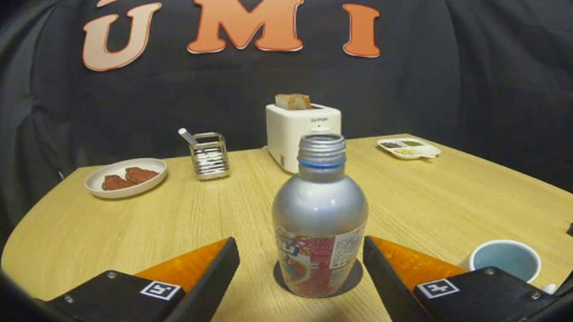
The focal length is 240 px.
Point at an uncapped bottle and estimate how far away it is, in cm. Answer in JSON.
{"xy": [320, 227], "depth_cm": 13.7}
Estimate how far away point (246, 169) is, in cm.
51.3
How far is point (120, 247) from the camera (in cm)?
23.9
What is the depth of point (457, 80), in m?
0.81
